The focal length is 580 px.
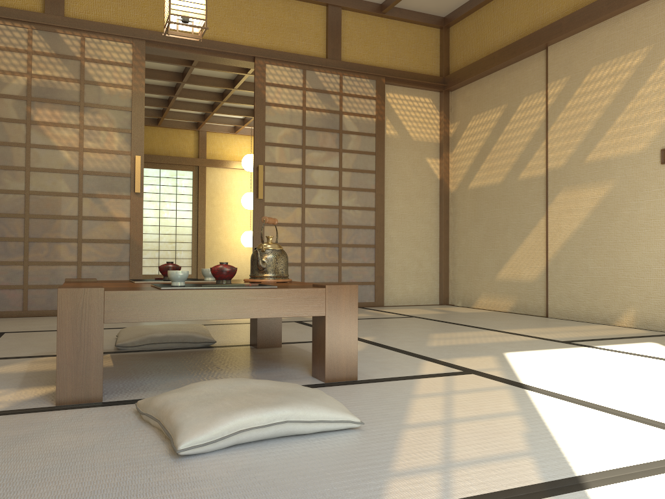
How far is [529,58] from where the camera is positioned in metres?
4.99

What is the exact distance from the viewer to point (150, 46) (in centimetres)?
482

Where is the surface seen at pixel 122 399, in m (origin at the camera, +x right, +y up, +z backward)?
(-0.65, -0.47, -1.79)

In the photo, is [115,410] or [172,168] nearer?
[115,410]

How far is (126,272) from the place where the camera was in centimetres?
469

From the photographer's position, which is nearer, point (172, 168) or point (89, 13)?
point (89, 13)

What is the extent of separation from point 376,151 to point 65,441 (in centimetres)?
460

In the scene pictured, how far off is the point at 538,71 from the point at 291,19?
2.29m

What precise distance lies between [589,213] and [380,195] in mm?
1971

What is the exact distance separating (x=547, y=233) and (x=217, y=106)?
616 cm

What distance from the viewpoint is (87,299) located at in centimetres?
175

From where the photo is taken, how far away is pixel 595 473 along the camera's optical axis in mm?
1195

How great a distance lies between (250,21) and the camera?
5.24 m

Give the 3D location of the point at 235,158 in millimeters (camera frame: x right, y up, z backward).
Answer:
(-1887, 1774, -11196)

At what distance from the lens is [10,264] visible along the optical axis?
4.35 meters

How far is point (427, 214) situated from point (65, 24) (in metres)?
3.69

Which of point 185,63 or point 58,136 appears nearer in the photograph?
point 58,136

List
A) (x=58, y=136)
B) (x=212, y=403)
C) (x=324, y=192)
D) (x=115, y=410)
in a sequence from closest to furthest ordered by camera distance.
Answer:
1. (x=212, y=403)
2. (x=115, y=410)
3. (x=58, y=136)
4. (x=324, y=192)

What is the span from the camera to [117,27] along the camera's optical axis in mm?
4716

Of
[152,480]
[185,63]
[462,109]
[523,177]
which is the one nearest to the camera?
[152,480]

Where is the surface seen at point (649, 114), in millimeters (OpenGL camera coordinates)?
(2144, 913, -3900)

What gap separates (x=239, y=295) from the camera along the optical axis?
6.37 ft

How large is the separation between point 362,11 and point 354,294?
4.34 meters
